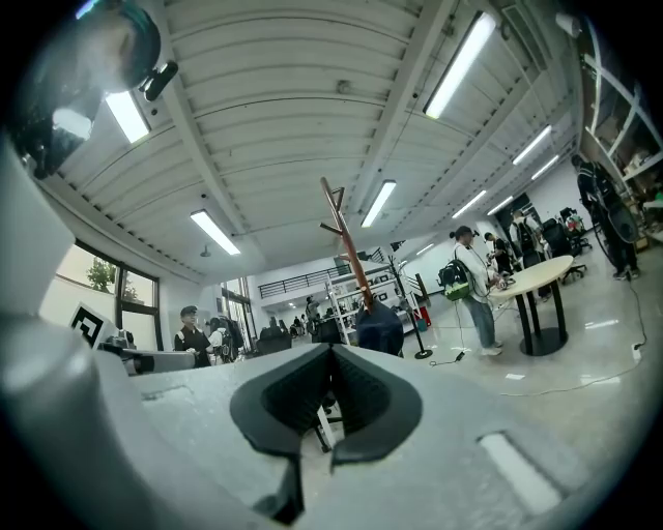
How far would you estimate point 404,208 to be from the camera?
10.981ft

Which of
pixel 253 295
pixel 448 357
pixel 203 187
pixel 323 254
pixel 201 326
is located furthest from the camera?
pixel 253 295

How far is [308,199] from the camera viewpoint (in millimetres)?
2311

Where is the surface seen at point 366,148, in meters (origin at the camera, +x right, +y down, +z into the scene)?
(0.393, -1.495, 1.696)

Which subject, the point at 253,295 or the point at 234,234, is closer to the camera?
the point at 234,234

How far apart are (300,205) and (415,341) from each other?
3.358 metres

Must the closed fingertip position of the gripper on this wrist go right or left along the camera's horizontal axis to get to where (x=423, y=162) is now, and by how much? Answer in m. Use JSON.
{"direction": "right", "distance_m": 1.450}

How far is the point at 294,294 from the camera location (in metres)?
5.124

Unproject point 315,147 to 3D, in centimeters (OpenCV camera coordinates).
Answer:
(-22.5, -135.0, 152.4)

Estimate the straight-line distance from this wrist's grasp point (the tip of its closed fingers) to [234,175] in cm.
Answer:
211.7

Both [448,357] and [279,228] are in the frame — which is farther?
[279,228]

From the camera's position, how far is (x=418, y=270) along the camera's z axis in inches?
234.04

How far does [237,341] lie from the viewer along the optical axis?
3.674 m

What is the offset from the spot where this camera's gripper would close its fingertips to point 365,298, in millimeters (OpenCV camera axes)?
(108, 58, 412)

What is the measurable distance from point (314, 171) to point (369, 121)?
896mm

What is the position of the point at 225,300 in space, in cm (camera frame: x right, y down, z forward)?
(-353.9, 112.0, 438.2)

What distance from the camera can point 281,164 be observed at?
159.3 cm

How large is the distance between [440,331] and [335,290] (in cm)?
240.1

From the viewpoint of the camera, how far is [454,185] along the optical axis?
2.859 metres

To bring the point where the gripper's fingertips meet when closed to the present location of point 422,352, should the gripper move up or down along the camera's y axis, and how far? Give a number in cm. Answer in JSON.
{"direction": "down", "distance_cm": 127.8}

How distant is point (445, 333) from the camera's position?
2.480 metres

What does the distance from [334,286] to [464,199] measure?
4503 mm

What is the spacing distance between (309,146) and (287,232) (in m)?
1.767

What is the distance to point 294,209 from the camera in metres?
2.440

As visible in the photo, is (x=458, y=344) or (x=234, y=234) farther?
(x=234, y=234)

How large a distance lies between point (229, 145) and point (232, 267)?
3121 millimetres

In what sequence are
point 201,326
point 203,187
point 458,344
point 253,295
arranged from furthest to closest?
point 253,295
point 201,326
point 458,344
point 203,187
